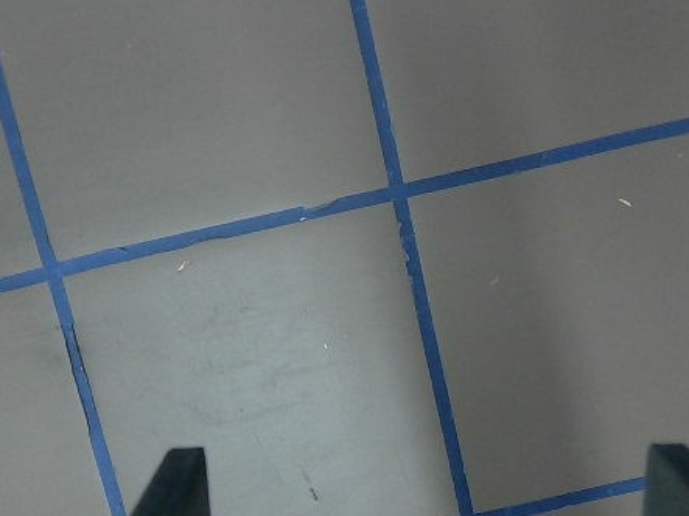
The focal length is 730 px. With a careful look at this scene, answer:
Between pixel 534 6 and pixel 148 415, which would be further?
pixel 148 415

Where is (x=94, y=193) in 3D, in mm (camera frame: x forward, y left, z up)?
(494, 167, 43)

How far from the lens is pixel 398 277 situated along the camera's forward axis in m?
0.494

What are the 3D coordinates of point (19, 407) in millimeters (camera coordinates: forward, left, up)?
(511, 225, -104)

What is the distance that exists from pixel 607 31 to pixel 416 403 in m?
0.279

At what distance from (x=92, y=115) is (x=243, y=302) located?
6.20 inches

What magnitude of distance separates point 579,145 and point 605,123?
0.073ft

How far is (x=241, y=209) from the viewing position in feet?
1.616

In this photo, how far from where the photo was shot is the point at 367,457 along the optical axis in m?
0.508

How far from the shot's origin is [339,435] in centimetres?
50.7

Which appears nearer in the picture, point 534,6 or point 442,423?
point 534,6

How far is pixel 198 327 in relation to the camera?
0.502 m

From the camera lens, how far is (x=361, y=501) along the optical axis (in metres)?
0.511

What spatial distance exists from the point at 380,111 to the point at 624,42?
0.166 meters

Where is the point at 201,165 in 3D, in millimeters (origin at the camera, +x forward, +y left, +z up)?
(490, 95, 61)

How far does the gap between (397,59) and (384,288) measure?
15.1cm

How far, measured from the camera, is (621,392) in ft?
1.634

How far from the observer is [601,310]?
0.493 meters

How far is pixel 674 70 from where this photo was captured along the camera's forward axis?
47.4cm

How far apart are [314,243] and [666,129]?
246 mm
